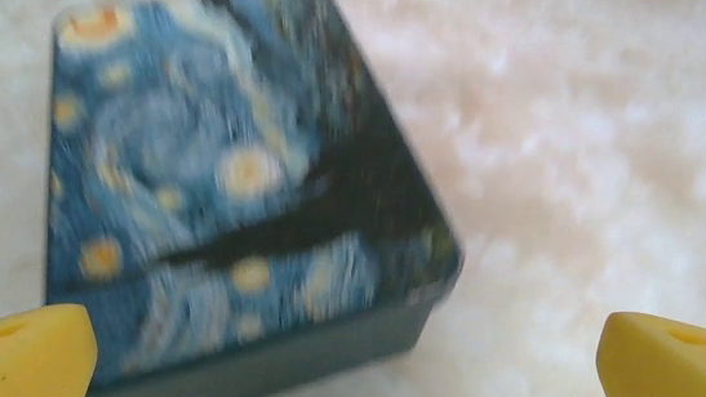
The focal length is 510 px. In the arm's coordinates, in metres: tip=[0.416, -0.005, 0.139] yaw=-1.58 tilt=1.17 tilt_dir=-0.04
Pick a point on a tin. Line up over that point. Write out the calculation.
Tin: pixel (223, 186)
Where the gripper would land: below the image
Gap right in the image ≈ -0.040 m
Gap up in the image ≈ 0.071 m
Image right, in the arm's axes = (cos(yaw), sin(yaw)) = (cos(-1.58), sin(-1.58)) = (-0.009, -1.000)
Image up, in the arm's axes = (-sin(yaw), cos(yaw)) = (1.000, -0.009)
Move = gap right · image right + gap up · image up = -0.040 · (-0.009, -1.000) + 0.071 · (1.000, -0.009) = (0.071, 0.039) m
Goal = tip + move = (0.416, -0.005) + (0.071, 0.039) = (0.487, 0.034) m
Length of the move = √(0.071² + 0.039²) = 0.081 m
Lined up already (within 0.02 m)? 0.081 ≥ 0.02, so no
